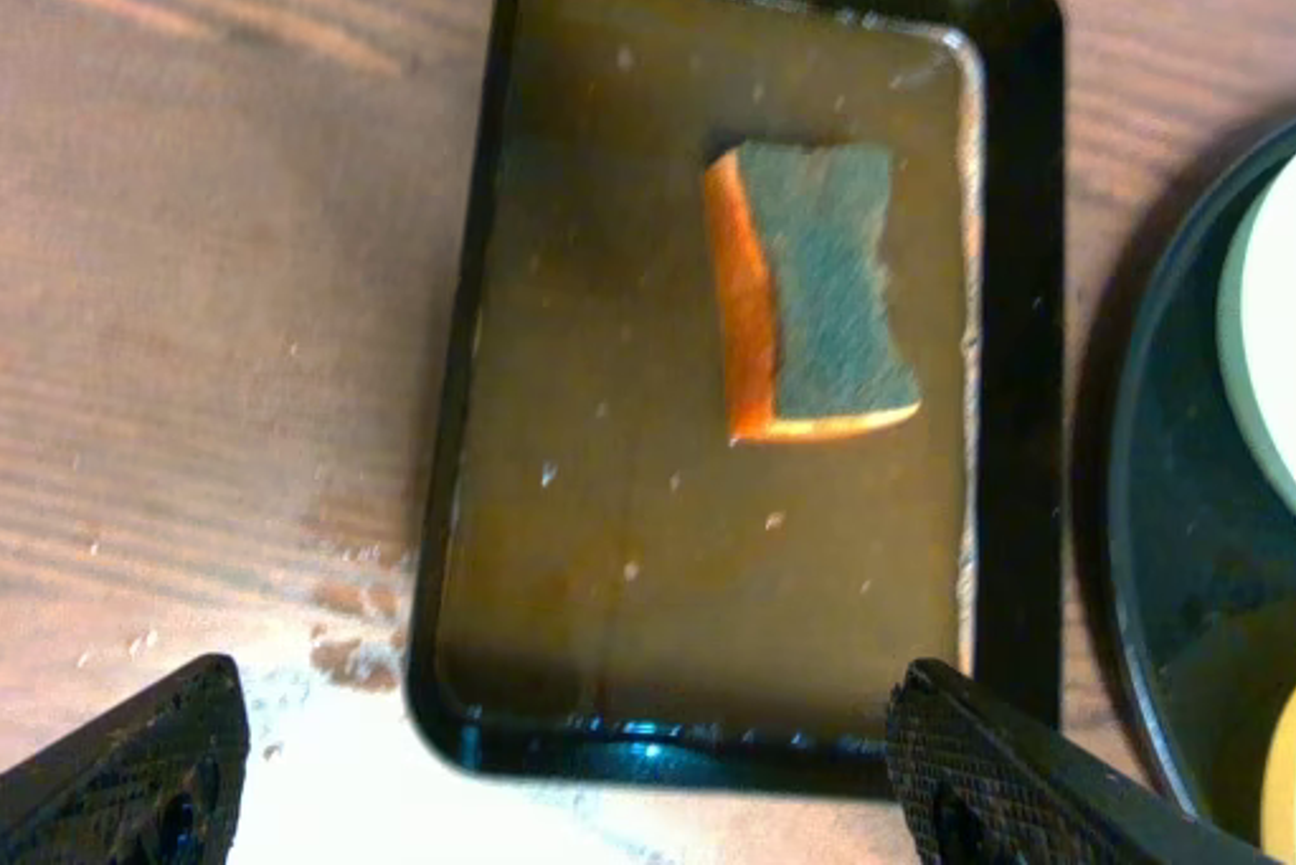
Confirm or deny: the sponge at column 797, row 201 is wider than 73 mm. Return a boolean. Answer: False
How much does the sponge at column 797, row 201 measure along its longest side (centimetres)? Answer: It measures roughly 9.1 cm.
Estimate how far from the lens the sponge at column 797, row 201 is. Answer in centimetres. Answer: The depth is 25.4 cm.
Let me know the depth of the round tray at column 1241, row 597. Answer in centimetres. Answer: The round tray at column 1241, row 597 sits about 28.5 cm away.
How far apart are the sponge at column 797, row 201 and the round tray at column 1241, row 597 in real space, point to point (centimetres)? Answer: Best guess: 21.2 cm.
